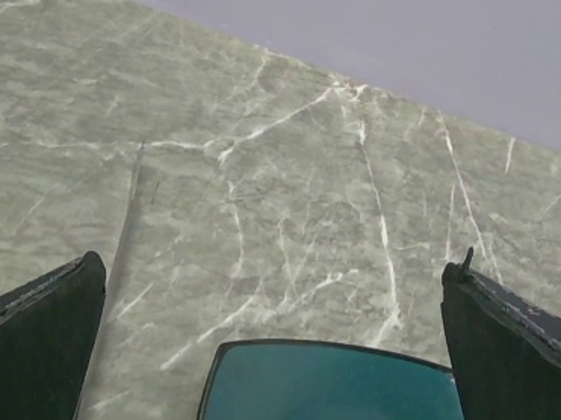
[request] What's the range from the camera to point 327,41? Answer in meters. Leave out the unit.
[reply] 0.57
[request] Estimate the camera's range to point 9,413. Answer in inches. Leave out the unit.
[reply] 4
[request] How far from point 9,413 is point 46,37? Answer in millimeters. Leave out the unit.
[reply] 443
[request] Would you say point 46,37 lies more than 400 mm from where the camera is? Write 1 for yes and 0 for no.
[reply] 1
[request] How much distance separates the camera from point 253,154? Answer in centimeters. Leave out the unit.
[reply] 49
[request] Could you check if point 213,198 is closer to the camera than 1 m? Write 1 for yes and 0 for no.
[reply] 1
